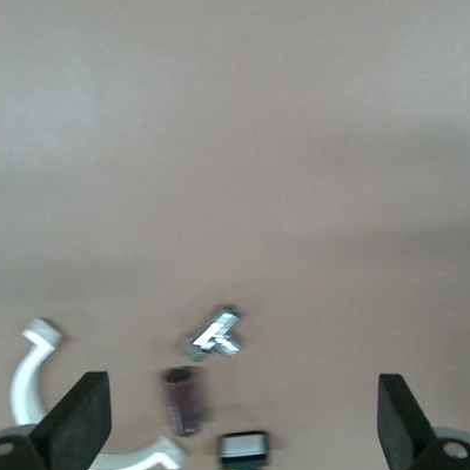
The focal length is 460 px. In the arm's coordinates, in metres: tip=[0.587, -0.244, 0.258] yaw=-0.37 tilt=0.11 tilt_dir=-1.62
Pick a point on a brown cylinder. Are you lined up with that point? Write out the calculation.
Brown cylinder: at (182, 400)
Going straight down, the gripper lands at: (252, 240)
Error right in the picture: about -0.069 m
Error up in the picture: about -0.150 m
Picture right, in the arm's axes = (cos(yaw), sin(yaw)) = (cos(-0.37), sin(-0.37)) = (0.932, -0.362)
Picture up, in the arm's axes = (-sin(yaw), cos(yaw)) = (0.362, 0.932)
Move = error right * picture right + error up * picture up = -0.069 * (0.932, -0.362) + (-0.150) * (0.362, 0.932) = (-0.119, -0.115) m
New position = tip + move = (0.587, -0.244) + (-0.119, -0.115) = (0.468, -0.359) m
Length of the move = sqrt((-0.119)^2 + (-0.115)^2) = 0.165 m
Lined up (within 0.02 m)? 0.165 >= 0.02, so no
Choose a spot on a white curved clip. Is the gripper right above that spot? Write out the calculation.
White curved clip: at (32, 369)
Going straight down, the gripper lands at: (252, 240)
Error right in the picture: about -0.211 m
Error up in the picture: about -0.118 m
Picture right, in the arm's axes = (cos(yaw), sin(yaw)) = (cos(-0.37), sin(-0.37)) = (0.932, -0.362)
Picture up, in the arm's axes = (-sin(yaw), cos(yaw)) = (0.362, 0.932)
Move = error right * picture right + error up * picture up = -0.211 * (0.932, -0.362) + (-0.118) * (0.362, 0.932) = (-0.239, -0.034) m
New position = tip + move = (0.587, -0.244) + (-0.239, -0.034) = (0.348, -0.278) m
Length of the move = sqrt((-0.239)^2 + (-0.034)^2) = 0.241 m
Lined up (within 0.02 m)? 0.241 >= 0.02, so no
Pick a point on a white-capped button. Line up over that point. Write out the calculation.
White-capped button: at (242, 450)
Going straight down, the gripper lands at: (252, 240)
Error right in the picture: about -0.015 m
Error up in the picture: about -0.208 m
Picture right, in the arm's axes = (cos(yaw), sin(yaw)) = (cos(-0.37), sin(-0.37)) = (0.932, -0.362)
Picture up, in the arm's axes = (-sin(yaw), cos(yaw)) = (0.362, 0.932)
Move = error right * picture right + error up * picture up = -0.015 * (0.932, -0.362) + (-0.208) * (0.362, 0.932) = (-0.089, -0.188) m
New position = tip + move = (0.587, -0.244) + (-0.089, -0.188) = (0.498, -0.432) m
Length of the move = sqrt((-0.089)^2 + (-0.188)^2) = 0.208 m
Lined up before moving (within 0.02 m)? 0.208 >= 0.02, so no
